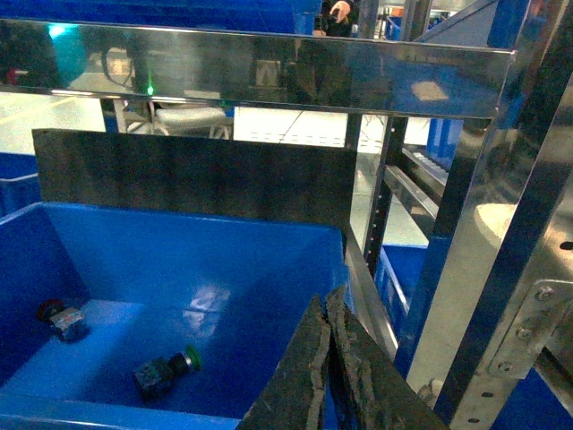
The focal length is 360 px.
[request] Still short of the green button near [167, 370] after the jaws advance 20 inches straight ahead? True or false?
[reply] false
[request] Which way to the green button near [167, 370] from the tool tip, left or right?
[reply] left
